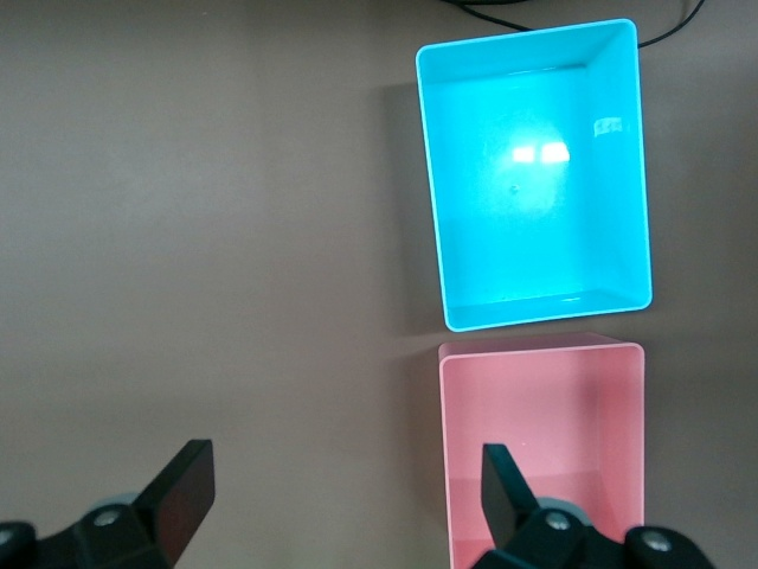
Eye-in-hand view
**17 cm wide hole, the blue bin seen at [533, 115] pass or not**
no

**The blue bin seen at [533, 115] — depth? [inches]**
23.7 in

